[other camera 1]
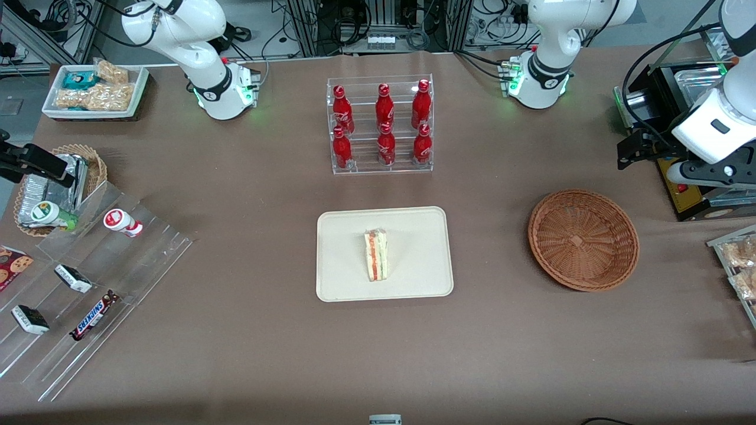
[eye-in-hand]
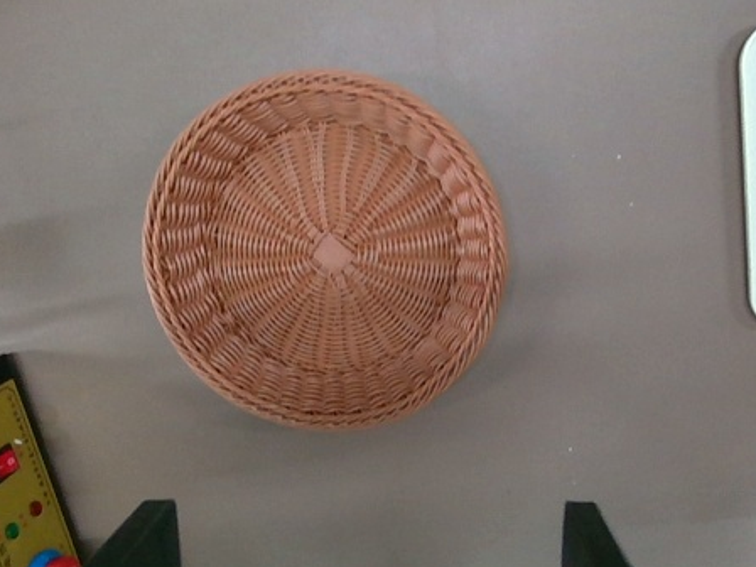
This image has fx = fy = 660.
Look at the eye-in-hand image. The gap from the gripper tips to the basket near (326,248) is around 42 cm.
